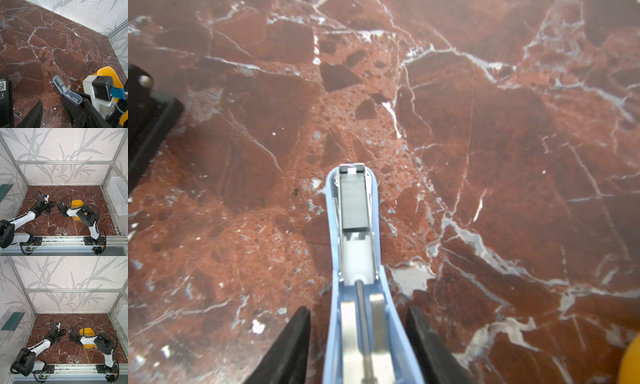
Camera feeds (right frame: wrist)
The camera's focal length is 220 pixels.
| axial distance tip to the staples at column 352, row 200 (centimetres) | 3.5 |
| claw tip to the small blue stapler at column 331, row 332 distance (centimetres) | 1.6 |
